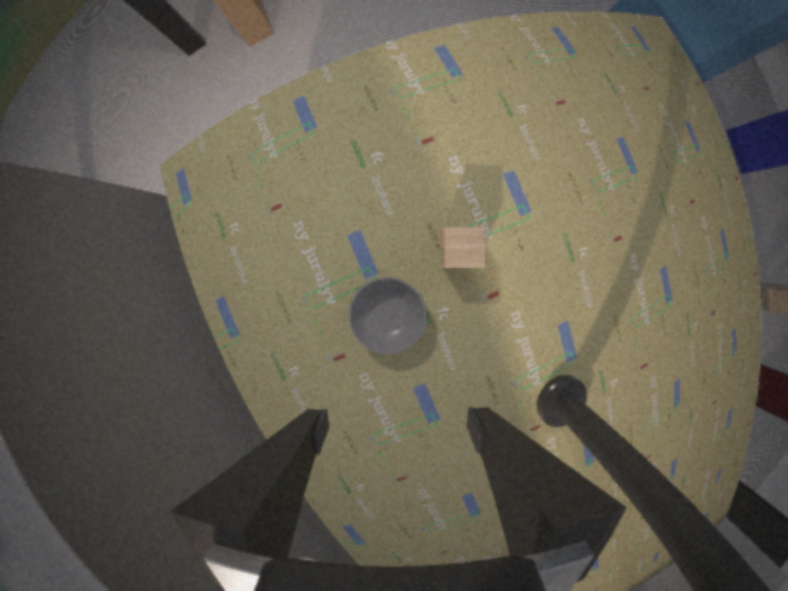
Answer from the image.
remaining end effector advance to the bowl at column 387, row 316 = 312mm
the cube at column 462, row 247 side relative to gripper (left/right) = right
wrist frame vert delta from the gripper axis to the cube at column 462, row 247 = up: 76mm
